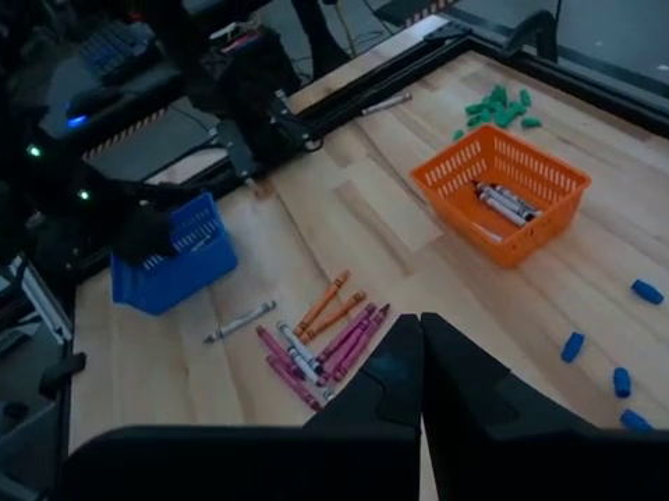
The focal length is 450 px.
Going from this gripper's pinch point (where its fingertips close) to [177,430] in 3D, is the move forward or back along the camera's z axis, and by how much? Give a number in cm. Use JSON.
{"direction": "back", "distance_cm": 7.1}

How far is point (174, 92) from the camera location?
3.317ft

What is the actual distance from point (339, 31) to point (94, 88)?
220.8cm

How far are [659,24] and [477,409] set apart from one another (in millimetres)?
2651

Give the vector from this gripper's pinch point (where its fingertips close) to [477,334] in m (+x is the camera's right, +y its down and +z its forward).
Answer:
(0.110, 0.057, 0.295)

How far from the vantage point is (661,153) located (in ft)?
1.463

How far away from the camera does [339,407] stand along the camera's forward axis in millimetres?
63

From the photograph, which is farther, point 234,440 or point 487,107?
point 487,107

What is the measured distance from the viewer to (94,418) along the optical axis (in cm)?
52.3

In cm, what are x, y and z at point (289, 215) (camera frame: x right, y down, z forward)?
(-6.0, -4.8, 62.4)

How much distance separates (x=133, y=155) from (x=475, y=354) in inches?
42.72

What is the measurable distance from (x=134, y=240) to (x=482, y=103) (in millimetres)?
462

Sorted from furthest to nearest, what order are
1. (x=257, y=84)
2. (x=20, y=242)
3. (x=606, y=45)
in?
1. (x=606, y=45)
2. (x=257, y=84)
3. (x=20, y=242)

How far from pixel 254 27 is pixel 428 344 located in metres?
2.980

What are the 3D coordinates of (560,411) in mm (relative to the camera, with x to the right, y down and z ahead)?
(32, 22, 60)

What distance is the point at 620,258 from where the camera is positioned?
1.285ft

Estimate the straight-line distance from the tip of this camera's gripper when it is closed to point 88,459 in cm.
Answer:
8.1

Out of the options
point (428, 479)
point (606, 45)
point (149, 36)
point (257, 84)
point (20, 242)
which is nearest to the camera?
point (428, 479)

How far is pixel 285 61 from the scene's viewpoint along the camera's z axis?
101.47 inches

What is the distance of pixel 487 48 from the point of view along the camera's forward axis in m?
0.678

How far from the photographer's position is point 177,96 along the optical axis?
101.8 cm

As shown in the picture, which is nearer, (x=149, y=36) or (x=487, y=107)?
(x=487, y=107)

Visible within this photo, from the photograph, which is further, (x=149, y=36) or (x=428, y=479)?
(x=149, y=36)

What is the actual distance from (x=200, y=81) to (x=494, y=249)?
0.444m

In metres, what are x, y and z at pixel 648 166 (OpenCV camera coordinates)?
(0.326, -0.088, 0.442)

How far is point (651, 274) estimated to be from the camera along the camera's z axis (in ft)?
1.217

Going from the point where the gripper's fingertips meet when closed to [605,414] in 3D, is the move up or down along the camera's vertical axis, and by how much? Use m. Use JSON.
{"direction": "down", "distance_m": 0.103}
